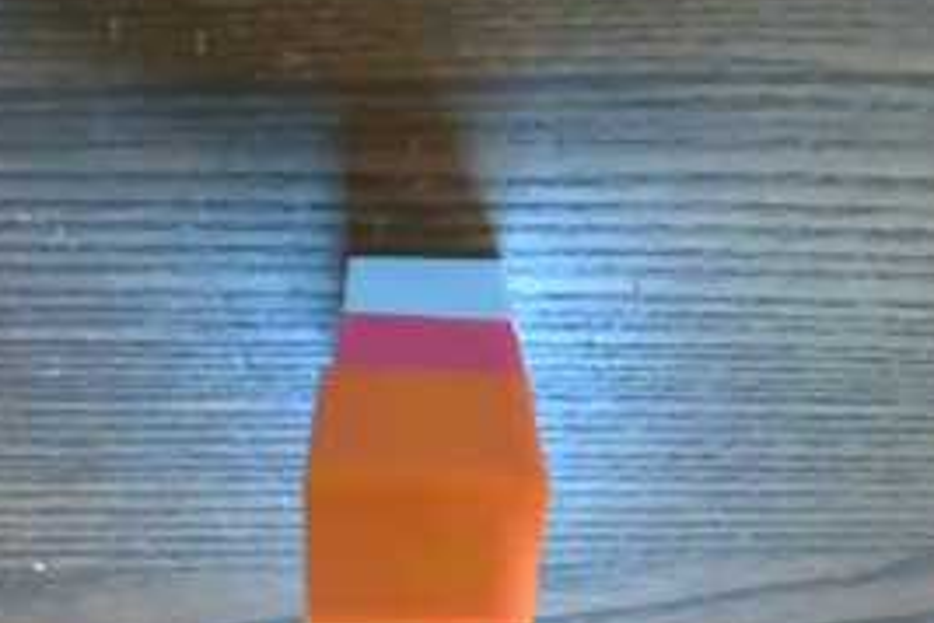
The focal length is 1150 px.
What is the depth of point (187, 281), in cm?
19.2
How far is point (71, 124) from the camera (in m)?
0.179
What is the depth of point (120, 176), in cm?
18.3
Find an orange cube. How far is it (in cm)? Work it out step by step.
Pixel: (428, 470)
Edges: (309, 498), (543, 498)
Size in the image = 543 - 309 = 234 px
True size ≈ 2.6 cm
Depth = focal length · true size / size in the image = 1150 · 2.6 / 234 = 12.8 cm
